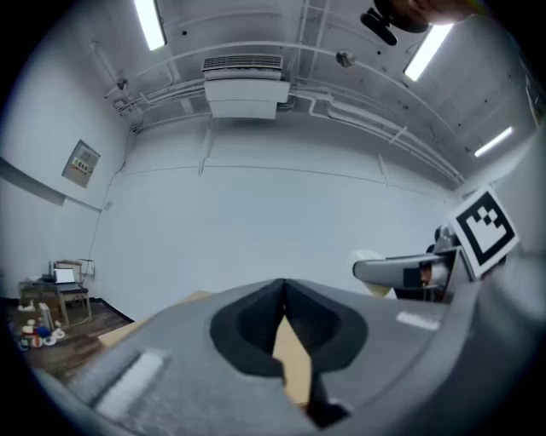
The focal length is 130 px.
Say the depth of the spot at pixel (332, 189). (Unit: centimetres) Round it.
138 cm or so.

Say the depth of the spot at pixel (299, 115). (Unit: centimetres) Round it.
168 cm or so.

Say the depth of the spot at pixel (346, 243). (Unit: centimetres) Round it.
124 cm or so.

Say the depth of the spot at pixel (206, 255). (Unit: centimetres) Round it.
107 cm or so.

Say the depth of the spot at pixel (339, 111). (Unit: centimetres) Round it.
115 cm or so.

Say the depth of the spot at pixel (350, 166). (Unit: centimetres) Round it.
151 cm or so.

